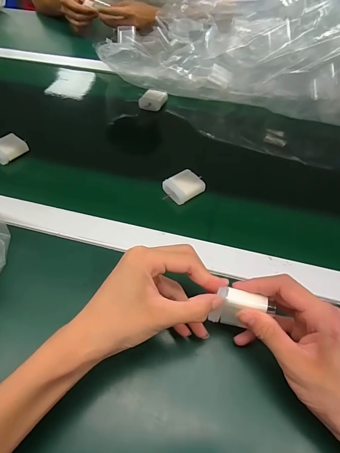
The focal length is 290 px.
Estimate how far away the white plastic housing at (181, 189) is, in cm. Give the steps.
Edges: (168, 196), (200, 177)
Real span ≈ 5.4 cm
Span in pixels = sqrt((200 - 168)^2 + (196 - 177)^2) = 37 px
Distance from the camera = focal length * real span / span in pixels = 290 * 5.4 / 37 = 42.3 cm
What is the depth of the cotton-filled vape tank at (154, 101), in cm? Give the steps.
Edges: (138, 100), (167, 100)
Real span ≈ 5.7 cm
Span in pixels = 167 - 138 = 29 px
Distance from the camera = focal length * real span / span in pixels = 290 * 5.7 / 29 = 57.0 cm
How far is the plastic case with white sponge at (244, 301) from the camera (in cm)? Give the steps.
Edges: (217, 293), (276, 308)
Real span ≈ 5.6 cm
Span in pixels = sqrt((276 - 217)^2 + (308 - 293)^2) = 61 px
Distance from the camera = focal length * real span / span in pixels = 290 * 5.6 / 61 = 26.6 cm
